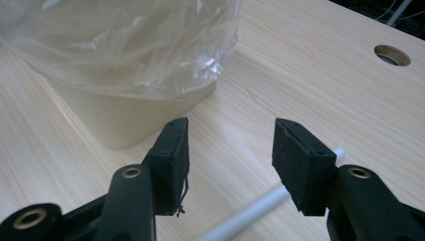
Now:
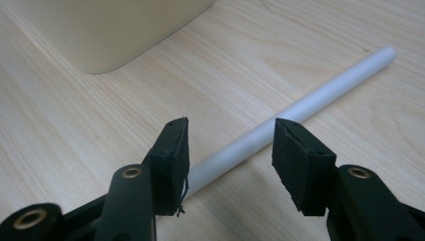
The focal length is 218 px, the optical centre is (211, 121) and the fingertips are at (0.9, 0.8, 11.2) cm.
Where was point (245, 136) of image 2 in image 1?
[234, 215]
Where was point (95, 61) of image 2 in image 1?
[114, 138]
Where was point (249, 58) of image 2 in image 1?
[237, 145]
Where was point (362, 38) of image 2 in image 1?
[324, 134]
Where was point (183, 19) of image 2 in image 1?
[188, 106]
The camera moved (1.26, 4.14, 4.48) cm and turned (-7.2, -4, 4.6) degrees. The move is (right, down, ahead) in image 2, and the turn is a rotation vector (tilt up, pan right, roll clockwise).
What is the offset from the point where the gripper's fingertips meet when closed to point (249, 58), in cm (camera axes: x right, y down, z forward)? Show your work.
Match in image 1: (237, 145)
Lens distortion: small
Corrected for the turn = (237, 145) rotated by (7.2, 4, -4.6) degrees = (253, 115)
Parallax in y = 115 − 58 = 57 px
Pixels from centre = 115 − 121 = -6 px
Depth = (focal length × move down − pixels from centre × move ahead) ÷ parallax = (218 × 4.14 − (-6) × 4.48) ÷ 57 = (902.52 − (-26.88)) ÷ 57 = 929.4 ÷ 57 = 16.3 cm
Right of the camera = (x − centre x) × depth ÷ focal length = (249 − 211) × 16.3 ÷ 218 = 2.8 cm
Down from the camera = (y − centre y) × depth ÷ focal length = (58 − 121) × 16.3 ÷ 218 = -4.7 cm
Offset = (right, down, depth) − fingertips = (2.8, -4.7, 16.3) − (0.9, 0.8, 11.2) = (1.9, -5.5, 5.1) cm
If I closed now, would that point be between the fingertips? no
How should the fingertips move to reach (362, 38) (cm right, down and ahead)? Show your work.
Match in image 1: (324, 134)
Lens distortion: small
Corrected for the turn = (324, 134) rotated by (7.2, 4, -4.6) degrees = (344, 96)
Parallax in y = 96 − 38 = 58 px
Pixels from centre = 96 − 121 = -25 px
Depth = (focal length × move down − pixels from centre × move ahead) ÷ parallax = (218 × 4.14 − (-25) × 4.48) ÷ 58 = (902.52 − (-112)) ÷ 58 = 1014.52 ÷ 58 = 17.5 cm
Right of the camera = (x − centre x) × depth ÷ focal length = (362 − 211) × 17.5 ÷ 218 = 12.1 cm
Down from the camera = (y − centre y) × depth ÷ focal length = (38 − 121) × 17.5 ÷ 218 = -6.7 cm
Offset = (right, down, depth) − fingertips = (12.1, -6.7, 17.5) − (0.9, 0.8, 11.2) = (11.2, -7.5, 6.3) cm
If I closed now, would that point be between the fingertips? no
